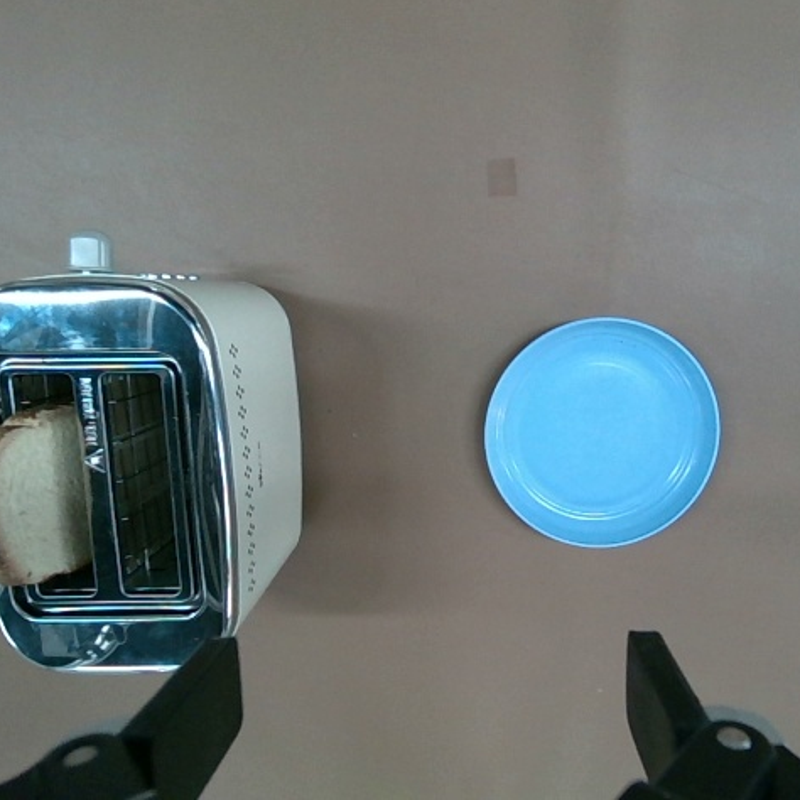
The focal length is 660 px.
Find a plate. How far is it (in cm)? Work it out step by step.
Position in the image: (603, 429)
Endpoints: (485, 432), (719, 432)
Span in the image = 719 − 485 = 234 px
Actual span ≈ 19.8 cm
Distance from the camera = focal length × actual span ÷ span in the image = 660 × 19.8 ÷ 234 = 55.8 cm
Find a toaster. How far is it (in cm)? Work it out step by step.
Position in the image: (172, 365)
Endpoints: (120, 274), (148, 668)
Span in the image = √((148 − 120)² + (668 − 274)²) = 395 px
Actual span ≈ 24.6 cm
Distance from the camera = focal length × actual span ÷ span in the image = 660 × 24.6 ÷ 395 = 41.1 cm
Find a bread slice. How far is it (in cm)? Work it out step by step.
Position in the image: (22, 483)
Endpoints: (12, 415), (33, 582)
Span in the image = √((33 − 12)² + (582 − 415)²) = 168 px
Actual span ≈ 9.7 cm
Distance from the camera = focal length × actual span ÷ span in the image = 660 × 9.7 ÷ 168 = 38.1 cm
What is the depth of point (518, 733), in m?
0.622
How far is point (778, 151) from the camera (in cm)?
53.3
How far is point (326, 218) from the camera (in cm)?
53.9
